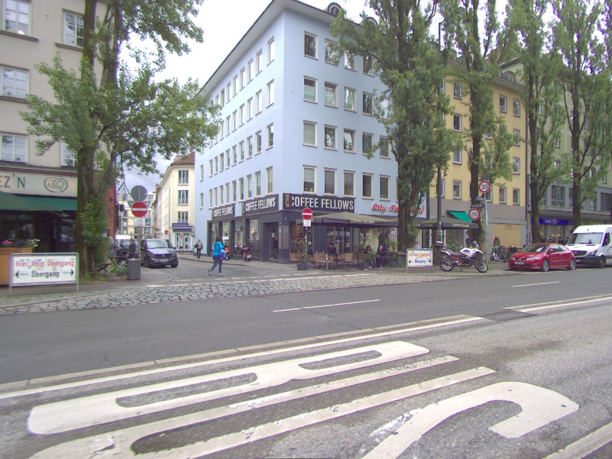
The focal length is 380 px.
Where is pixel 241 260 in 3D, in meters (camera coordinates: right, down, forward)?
(-4.52, 2.11, 26.40)

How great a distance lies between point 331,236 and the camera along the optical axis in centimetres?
2663

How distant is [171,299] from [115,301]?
4.32ft

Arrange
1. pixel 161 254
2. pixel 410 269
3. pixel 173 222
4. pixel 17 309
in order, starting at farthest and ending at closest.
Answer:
pixel 173 222, pixel 161 254, pixel 410 269, pixel 17 309

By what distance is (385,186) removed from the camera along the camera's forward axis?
29402 mm

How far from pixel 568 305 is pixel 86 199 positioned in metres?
14.7

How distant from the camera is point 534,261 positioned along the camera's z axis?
63.6ft

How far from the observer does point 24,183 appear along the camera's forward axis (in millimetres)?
17562

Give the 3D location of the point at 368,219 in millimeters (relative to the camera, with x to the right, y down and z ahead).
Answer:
(3236, -489, 19657)

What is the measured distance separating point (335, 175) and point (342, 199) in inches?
67.4

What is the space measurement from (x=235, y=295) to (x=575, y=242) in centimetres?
2207

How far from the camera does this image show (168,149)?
1488 centimetres

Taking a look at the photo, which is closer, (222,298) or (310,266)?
(222,298)

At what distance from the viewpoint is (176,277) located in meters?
14.4

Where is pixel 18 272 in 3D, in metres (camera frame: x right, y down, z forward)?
(-7.38, 1.07, 9.62)

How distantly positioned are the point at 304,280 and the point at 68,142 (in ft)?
27.2

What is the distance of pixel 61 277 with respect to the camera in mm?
10134

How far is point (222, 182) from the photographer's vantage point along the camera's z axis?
113 feet

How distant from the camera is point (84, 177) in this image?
13547 millimetres

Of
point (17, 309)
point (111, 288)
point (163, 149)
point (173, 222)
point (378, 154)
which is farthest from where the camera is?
point (173, 222)

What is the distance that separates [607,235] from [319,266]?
18.2 m

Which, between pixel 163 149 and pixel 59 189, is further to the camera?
pixel 59 189

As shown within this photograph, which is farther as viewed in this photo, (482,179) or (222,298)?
(482,179)
